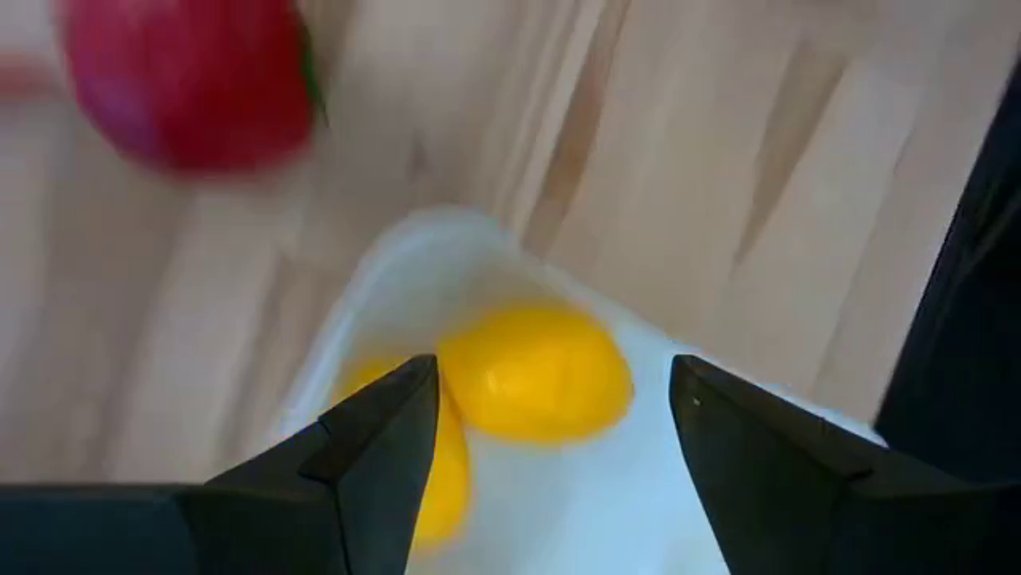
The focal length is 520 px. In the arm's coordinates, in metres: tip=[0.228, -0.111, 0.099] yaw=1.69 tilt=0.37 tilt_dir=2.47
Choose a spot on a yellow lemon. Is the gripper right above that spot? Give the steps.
Yellow lemon: at (535, 376)
Spot straight below the gripper: (492, 331)
Gap right in the image ≈ 0.012 m
Gap up in the image ≈ -0.015 m
Image right, in the arm's axes = (cos(yaw), sin(yaw)) = (cos(1.69), sin(1.69)) = (-0.119, 0.993)
Image up, in the arm's axes = (-sin(yaw), cos(yaw)) = (-0.993, -0.119)
Move = gap right × image right + gap up × image up = 0.012 × (-0.119, 0.993) + (-0.015) × (-0.993, -0.119) = (0.013, 0.014) m
Target = tip + move = (0.228, -0.111) + (0.013, 0.014) = (0.241, -0.097) m
Length of the move = √(0.013² + 0.014²) = 0.019 m
Lined up (within 0.02 m)? 0.019 < 0.02, so yes
